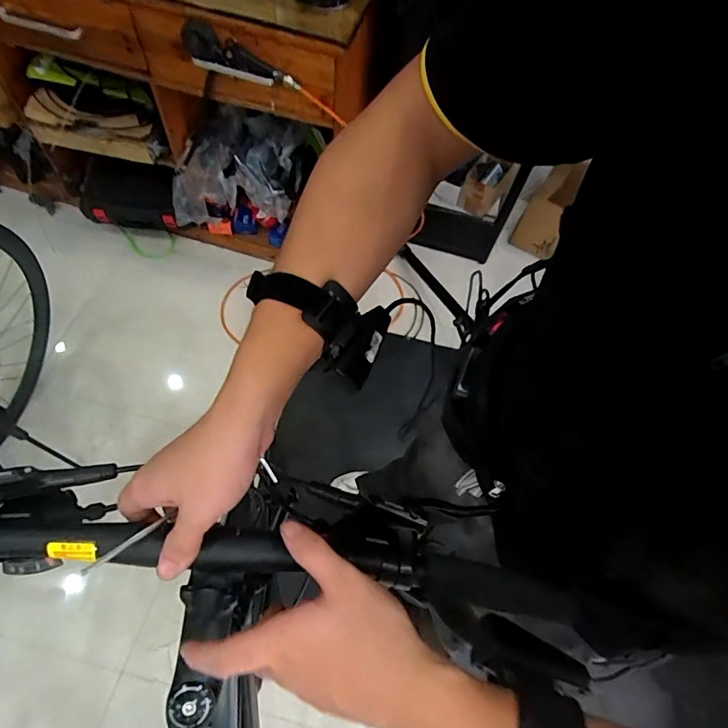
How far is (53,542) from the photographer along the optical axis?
1.053ft

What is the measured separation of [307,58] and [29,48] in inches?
30.51

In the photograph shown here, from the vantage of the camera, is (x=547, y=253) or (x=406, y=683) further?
(x=547, y=253)

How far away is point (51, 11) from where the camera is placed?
1.092 m

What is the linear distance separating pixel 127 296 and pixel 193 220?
1.138 ft

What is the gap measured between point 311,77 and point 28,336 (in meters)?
1.035

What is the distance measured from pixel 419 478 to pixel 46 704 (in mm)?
1053

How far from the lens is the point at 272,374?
31.3cm

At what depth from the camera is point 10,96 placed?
1.343 metres

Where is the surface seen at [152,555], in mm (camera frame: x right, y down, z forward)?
(-151, 137, 333)

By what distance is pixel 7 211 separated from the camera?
6.068 feet

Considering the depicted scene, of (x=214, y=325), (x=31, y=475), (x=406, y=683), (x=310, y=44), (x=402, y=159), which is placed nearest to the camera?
(x=406, y=683)

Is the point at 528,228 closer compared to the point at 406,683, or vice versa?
the point at 406,683

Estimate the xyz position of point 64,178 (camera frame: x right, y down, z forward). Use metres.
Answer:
(-1.045, -0.644, 1.656)

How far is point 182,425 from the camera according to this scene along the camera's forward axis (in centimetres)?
133.0

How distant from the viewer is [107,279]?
1.621 m

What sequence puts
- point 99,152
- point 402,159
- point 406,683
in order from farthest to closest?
point 99,152 → point 402,159 → point 406,683

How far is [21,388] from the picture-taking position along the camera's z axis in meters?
1.376

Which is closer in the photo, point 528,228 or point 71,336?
point 71,336

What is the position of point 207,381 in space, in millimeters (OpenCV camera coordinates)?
(-477, 56, 1431)

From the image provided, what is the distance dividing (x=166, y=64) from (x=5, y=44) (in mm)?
485

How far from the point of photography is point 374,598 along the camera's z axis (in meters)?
0.286

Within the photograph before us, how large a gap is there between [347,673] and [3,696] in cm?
130.1
